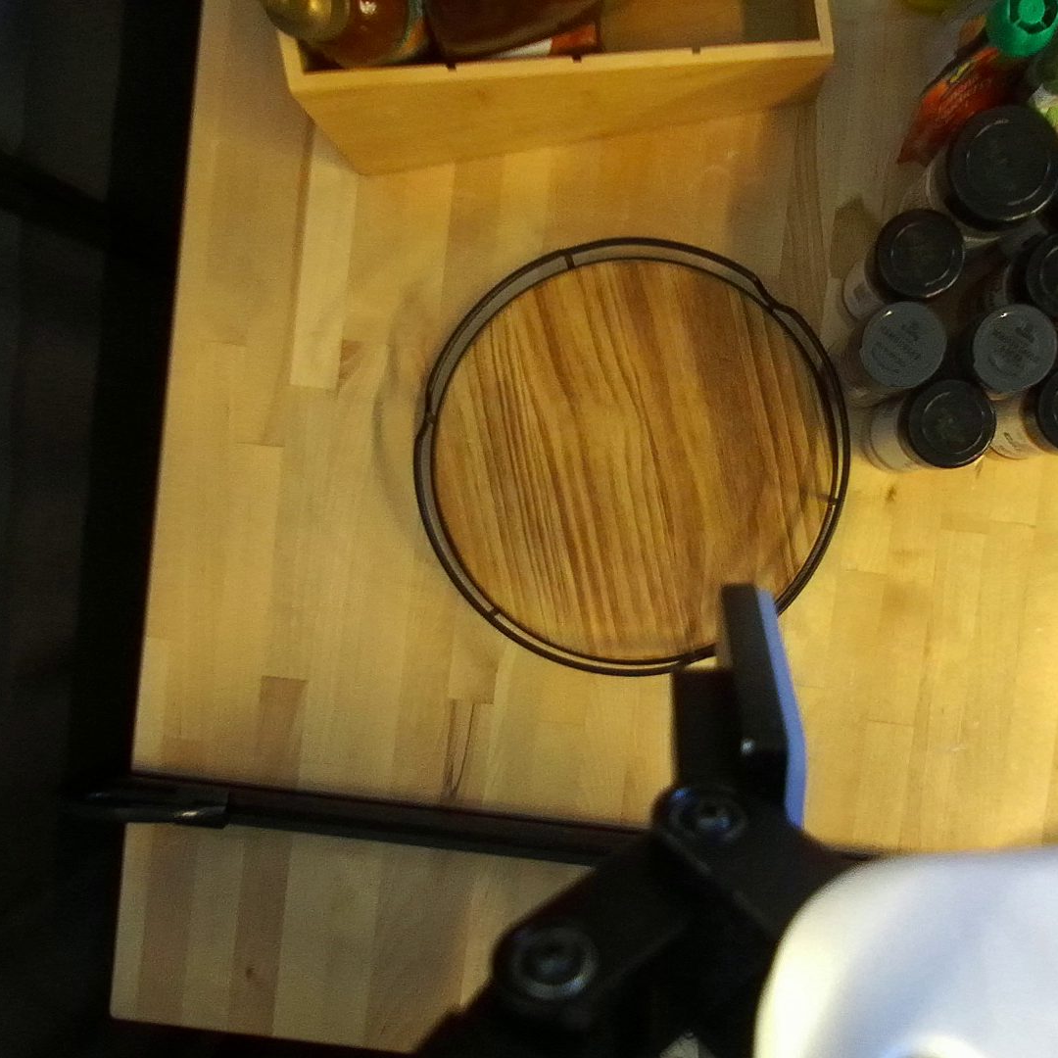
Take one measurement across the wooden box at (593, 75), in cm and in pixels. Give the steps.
Physical span ≈ 26.9 cm
Edges: (304, 109), (833, 47)
Span in the image = √((833 - 304)² + (109 - 47)²) = 533 px
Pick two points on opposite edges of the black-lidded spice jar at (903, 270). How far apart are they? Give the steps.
Physical span ≈ 4.0 cm
Edges: (888, 221), (912, 300)
Span in the image = √((912 - 888)² + (300 - 221)²) = 83 px
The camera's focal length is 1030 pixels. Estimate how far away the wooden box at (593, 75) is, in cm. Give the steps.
Distance = focal length × physical span / span in the image = 1030 × 26.9 / 533 = 52.0 cm
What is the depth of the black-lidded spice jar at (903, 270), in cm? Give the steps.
Distance = focal length × physical span / span in the image = 1030 × 4.0 / 83 = 49.6 cm
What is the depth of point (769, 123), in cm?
60.0
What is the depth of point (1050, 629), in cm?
61.2
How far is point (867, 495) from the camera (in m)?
0.61
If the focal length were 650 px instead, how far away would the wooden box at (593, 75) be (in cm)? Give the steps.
Distance = focal length × physical span / span in the image = 650 × 26.9 / 533 = 32.8 cm
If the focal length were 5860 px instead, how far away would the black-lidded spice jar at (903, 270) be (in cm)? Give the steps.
Distance = focal length × physical span / span in the image = 5860 × 4.0 / 83 = 282.4 cm
